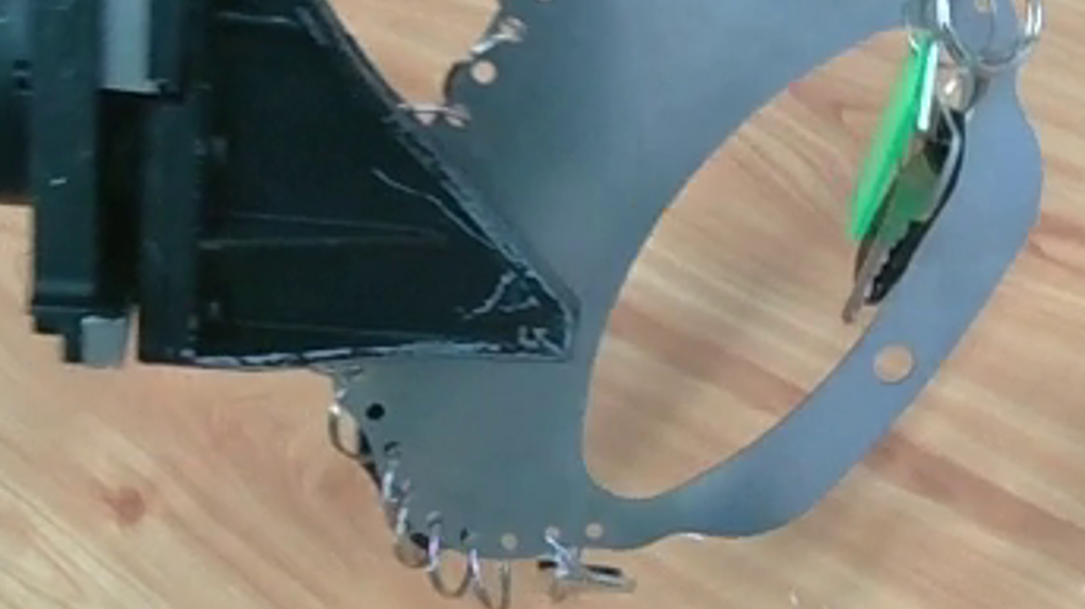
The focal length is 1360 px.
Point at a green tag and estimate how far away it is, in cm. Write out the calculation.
Location: (900, 118)
Edges: (853, 238), (933, 39)
Apparent span = sqrt((933 - 853)^2 + (238 - 39)^2) = 214 px
Actual span: about 4.1 cm
Depth = focal length * actual span / apparent span = 1360 * 4.1 / 214 = 26.1 cm
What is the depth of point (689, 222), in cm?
47.0
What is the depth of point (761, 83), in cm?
25.9
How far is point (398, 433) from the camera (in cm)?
28.2
